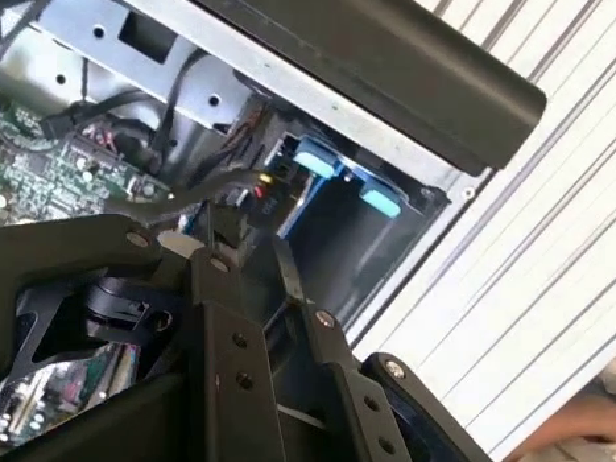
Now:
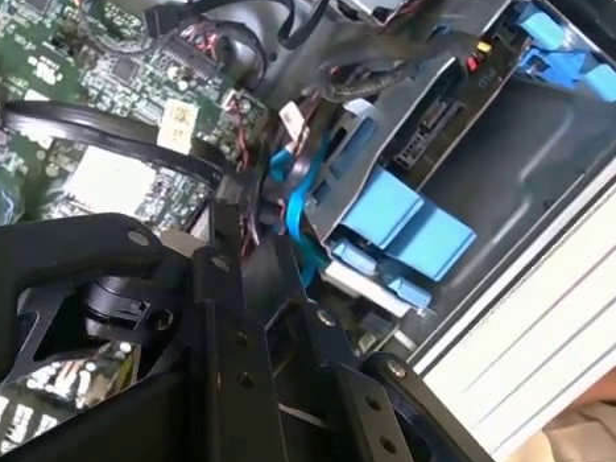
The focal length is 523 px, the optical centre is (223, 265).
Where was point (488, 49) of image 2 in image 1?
[270, 180]
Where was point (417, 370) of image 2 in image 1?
hidden
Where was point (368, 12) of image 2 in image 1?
[209, 127]
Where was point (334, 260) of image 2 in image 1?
hidden
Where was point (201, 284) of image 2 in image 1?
on the gripper
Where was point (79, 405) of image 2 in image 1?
hidden
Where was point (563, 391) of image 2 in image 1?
[508, 436]
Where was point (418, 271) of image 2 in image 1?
hidden
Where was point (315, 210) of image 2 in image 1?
hidden
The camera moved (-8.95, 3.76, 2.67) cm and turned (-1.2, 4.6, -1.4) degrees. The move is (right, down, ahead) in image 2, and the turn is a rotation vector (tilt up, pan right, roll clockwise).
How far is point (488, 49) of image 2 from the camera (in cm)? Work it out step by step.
Match in image 1: (270, 180)
Lens distortion: small
Corrected for the turn = (270, 180) rotated by (1.2, -4.6, 1.4) degrees = (230, 170)
Disparity in x = 230 - 488 = -258 px
Pixels from centre = 230 - 223 = 7 px
Depth = (focal length × move right - pixels from centre × move ahead) / disparity = (523 × (-8.95) - 7 × 2.67) / (-258) = (-4680.85 - 18.69) / (-258) = -4699.54 / (-258) = 18.2 cm
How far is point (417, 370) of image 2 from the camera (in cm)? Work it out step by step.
Match in image 1: hidden, so can't triangulate
Estimated depth ≈ 22.9 cm
